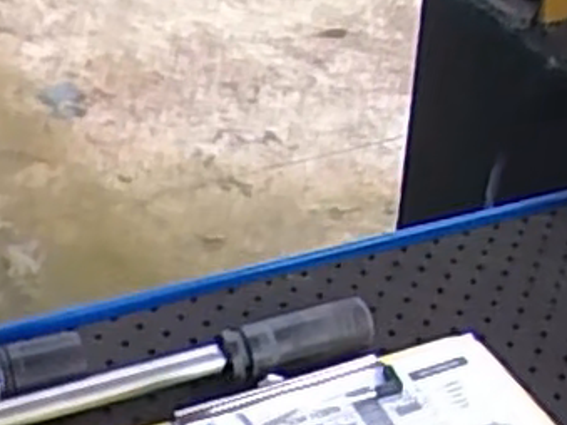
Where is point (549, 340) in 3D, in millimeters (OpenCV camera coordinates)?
(143, 69, 573)

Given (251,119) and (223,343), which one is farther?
(251,119)

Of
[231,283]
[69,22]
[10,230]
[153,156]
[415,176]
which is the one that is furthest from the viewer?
[69,22]

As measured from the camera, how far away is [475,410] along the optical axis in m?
0.523

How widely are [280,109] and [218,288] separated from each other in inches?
76.38

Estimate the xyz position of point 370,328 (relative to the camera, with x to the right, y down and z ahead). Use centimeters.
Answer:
(4.5, 6.0, 55.4)

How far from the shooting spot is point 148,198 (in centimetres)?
213.5

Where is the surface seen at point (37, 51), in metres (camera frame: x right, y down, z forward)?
(-0.592, -0.390, 2.655)

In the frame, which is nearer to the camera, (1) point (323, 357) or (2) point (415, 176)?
(1) point (323, 357)

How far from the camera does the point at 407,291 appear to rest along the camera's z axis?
602mm

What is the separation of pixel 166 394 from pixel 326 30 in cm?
224.6

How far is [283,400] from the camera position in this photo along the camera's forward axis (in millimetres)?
517

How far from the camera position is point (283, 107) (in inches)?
99.71

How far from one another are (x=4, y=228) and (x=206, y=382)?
5.376 feet

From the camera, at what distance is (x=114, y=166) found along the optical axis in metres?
2.286

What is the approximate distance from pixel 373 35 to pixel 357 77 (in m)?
0.154

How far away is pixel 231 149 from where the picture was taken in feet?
7.701

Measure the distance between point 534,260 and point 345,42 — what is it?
209.5 cm

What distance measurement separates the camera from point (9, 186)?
2.242 metres

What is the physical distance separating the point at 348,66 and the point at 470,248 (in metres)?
1.994

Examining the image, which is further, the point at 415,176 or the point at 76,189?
the point at 76,189

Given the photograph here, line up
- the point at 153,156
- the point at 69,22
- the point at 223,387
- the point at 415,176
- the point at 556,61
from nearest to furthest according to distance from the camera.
the point at 223,387 → the point at 556,61 → the point at 415,176 → the point at 153,156 → the point at 69,22

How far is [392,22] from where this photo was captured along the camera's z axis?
2673mm
